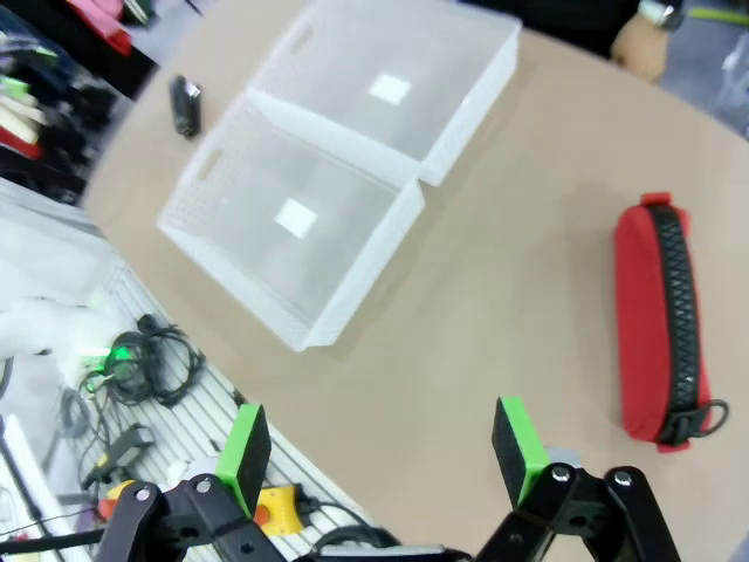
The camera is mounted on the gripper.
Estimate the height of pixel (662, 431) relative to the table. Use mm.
It's 76 mm up.
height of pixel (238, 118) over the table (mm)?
Its height is 61 mm.
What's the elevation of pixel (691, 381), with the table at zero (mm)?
Its height is 96 mm.
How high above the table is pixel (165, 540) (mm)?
It's 357 mm up.
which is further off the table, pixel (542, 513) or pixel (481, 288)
Pixel (542, 513) is higher.
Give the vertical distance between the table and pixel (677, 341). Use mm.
It's 98 mm up.
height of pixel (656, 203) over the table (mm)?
It's 73 mm up.
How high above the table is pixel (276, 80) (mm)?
Its height is 49 mm.
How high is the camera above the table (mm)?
The camera is at 428 mm.
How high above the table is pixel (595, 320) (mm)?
Its height is 0 mm.
